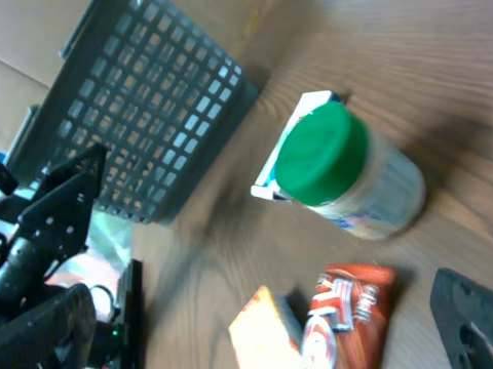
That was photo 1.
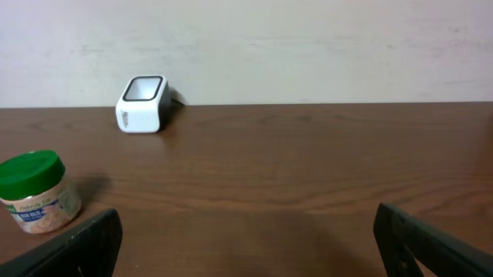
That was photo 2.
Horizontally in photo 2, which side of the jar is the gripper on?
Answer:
Right
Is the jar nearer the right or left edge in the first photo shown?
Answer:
Right
